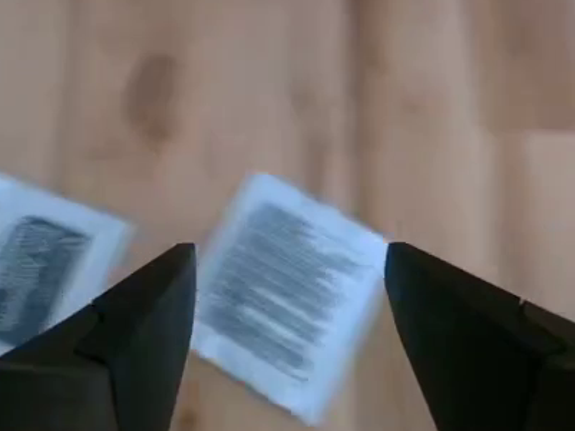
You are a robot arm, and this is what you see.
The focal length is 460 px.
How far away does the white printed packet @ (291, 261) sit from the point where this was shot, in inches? 6 inches.
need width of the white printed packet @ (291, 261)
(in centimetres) 5 centimetres.
